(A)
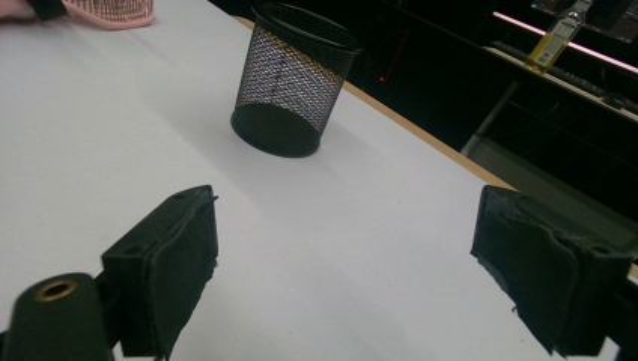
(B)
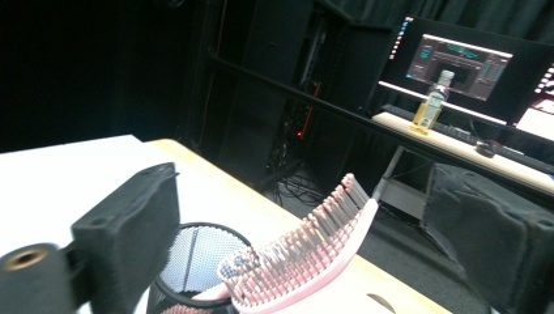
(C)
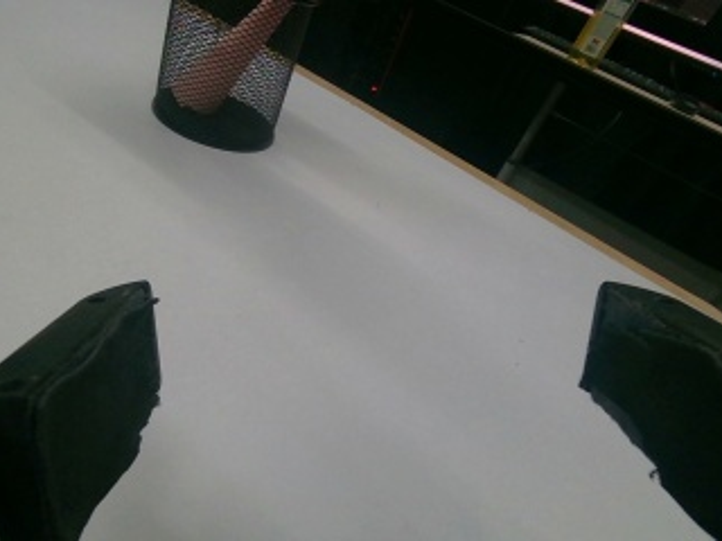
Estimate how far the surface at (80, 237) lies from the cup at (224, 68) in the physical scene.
13.8 cm.

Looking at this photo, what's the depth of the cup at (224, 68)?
27.8 cm.

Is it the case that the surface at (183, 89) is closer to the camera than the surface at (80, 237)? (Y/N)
N.

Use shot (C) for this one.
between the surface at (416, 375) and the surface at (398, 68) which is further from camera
The surface at (398, 68).

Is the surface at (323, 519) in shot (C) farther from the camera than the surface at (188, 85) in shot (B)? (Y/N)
N.

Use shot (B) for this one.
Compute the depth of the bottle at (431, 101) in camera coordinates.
106.8 cm.

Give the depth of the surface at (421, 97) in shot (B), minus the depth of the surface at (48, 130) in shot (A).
118.5 cm.

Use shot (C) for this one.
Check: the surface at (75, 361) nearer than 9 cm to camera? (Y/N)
Y.

